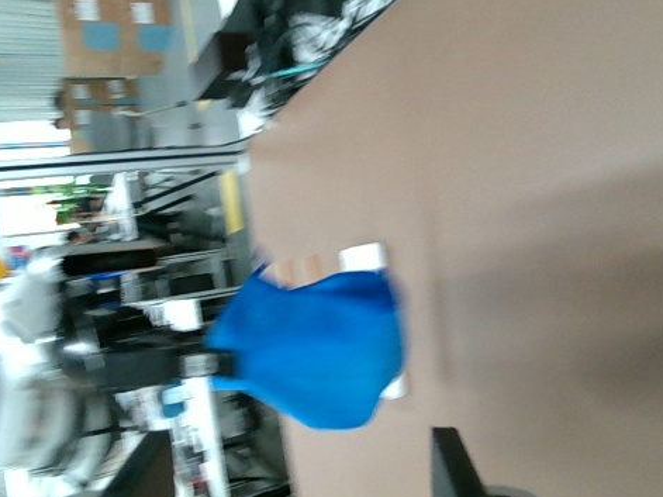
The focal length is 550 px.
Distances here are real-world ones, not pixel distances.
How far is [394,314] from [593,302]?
0.206m

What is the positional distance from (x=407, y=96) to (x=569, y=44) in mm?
265

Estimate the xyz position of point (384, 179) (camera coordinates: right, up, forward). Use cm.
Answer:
(7.9, 10.3, 81.1)

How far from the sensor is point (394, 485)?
0.897 m

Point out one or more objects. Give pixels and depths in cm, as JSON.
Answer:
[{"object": "white tray", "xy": [366, 258], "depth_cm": 88.4}, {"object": "towel", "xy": [313, 349], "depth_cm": 42.6}]

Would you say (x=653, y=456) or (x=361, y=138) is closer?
(x=653, y=456)

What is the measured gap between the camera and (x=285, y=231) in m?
1.201

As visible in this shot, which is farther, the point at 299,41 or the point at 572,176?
the point at 299,41

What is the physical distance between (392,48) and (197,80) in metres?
0.633

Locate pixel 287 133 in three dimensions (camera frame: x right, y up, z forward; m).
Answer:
(-0.090, 0.238, 1.126)

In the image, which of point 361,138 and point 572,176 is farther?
point 361,138

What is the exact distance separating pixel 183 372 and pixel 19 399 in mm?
115

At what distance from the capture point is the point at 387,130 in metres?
0.787

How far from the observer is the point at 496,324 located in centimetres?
63.3

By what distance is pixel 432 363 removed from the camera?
0.759 metres

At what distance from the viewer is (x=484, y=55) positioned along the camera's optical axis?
59.7cm

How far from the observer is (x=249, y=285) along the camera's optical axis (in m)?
0.461

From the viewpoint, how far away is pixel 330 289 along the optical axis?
0.455 meters
